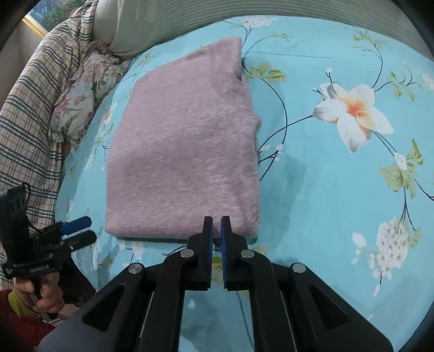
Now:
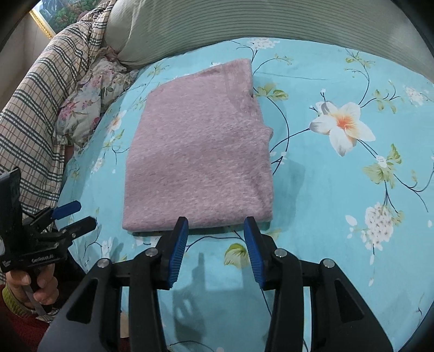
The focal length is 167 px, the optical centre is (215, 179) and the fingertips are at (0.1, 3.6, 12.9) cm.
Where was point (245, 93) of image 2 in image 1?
[229, 74]
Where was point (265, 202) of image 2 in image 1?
[247, 216]
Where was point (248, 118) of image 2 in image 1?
[230, 104]
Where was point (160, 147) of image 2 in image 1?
[135, 144]
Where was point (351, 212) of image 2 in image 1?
[360, 229]
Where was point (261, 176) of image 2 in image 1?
[243, 183]
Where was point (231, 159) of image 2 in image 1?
[209, 157]
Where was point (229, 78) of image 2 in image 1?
[215, 59]
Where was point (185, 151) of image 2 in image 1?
[159, 149]
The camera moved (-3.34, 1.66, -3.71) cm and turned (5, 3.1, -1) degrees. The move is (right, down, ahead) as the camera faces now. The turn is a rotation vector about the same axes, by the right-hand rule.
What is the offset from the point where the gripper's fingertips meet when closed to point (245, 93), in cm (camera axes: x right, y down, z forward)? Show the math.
Same point in image 1: (229, 74)
Lens distortion: noticeable, but triangulation still works here
With the camera's turn undone = (229, 74) rotated by (-5, -3.1, 1) degrees = (221, 94)
Shift in x = 221 − 245 = -24 px
Pixels from centre = 221 − 215 = 6 px
Depth = (focal length × move right − pixels from centre × move ahead) ÷ shift = (167 × (-3.34) − 6 × (-3.71)) ÷ (-24) = (-557.78 − (-22.26)) ÷ (-24) = -535.52 ÷ (-24) = 22.3 cm
Right of the camera ≈ 4.5 cm
Down from the camera ≈ -12.9 cm
From the fingertips = (right, down, depth) − fingertips = (4.5, -12.9, 22.3) − (0.1, 3.6, 12.9) = (4.4, -16.5, 9.4) cm
Between the fingers? no
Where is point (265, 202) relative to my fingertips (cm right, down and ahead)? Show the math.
Same point in image 1: (247, 216)
Lens distortion: small
With the camera's turn undone = (247, 216) rotated by (-5, -3.1, 1) degrees = (238, 232)
Shift in y = 232 − 202 = 30 px
Pixels from centre = 232 − 179 = 53 px
Depth = (focal length × move down − pixels from centre × move ahead) ÷ shift = (167 × 1.66 − 53 × (-3.71)) ÷ 30 = (277.22 − (-196.63)) ÷ 30 = 473.85 ÷ 30 = 15.8 cm
Right of the camera ≈ 5.0 cm
Down from the camera ≈ 2.3 cm
From the fingertips = (right, down, depth) − fingertips = (5.0, 2.3, 15.8) − (0.1, 3.6, 12.9) = (4.9, -1.3, 2.9) cm
Between the fingers? no
